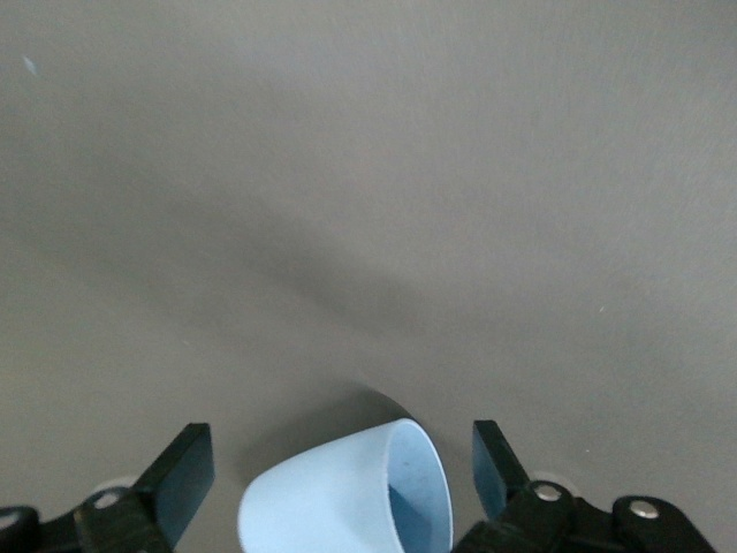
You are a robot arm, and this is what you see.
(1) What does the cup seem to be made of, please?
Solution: It seems to be made of smooth plastic.
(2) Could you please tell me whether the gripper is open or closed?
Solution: The gripper is open, with its two jaws spread apart.
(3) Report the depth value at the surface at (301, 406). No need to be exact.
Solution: Around 11 inches.
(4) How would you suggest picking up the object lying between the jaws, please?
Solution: Gently, by its sides, without squeezing hard.
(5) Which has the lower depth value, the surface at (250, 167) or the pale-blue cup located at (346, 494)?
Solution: The pale-blue cup located at (346, 494).
